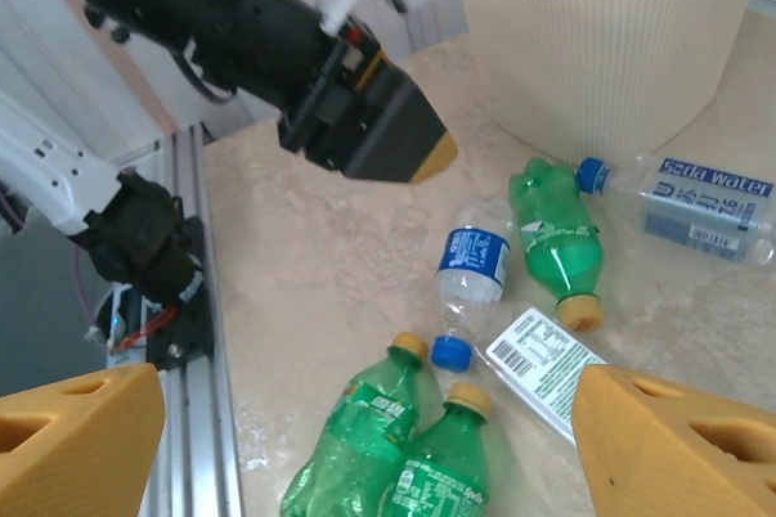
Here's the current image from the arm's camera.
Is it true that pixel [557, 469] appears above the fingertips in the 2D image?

nope

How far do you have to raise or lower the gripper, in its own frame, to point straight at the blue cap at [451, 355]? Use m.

0.206 m down

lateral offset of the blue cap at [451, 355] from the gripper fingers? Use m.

0.064 m right

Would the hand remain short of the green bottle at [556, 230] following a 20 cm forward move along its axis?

yep

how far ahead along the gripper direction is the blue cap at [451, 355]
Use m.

0.228 m

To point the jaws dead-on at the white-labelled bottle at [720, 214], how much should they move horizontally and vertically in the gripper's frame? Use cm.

26.5 cm right / 10.4 cm down

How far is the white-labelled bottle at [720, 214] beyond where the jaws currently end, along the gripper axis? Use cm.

27.0 cm

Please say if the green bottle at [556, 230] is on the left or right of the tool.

right

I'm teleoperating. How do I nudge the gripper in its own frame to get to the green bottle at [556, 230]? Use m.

0.150 m right / 0.128 m down / 0.285 m forward

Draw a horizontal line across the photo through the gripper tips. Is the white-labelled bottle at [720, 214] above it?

yep

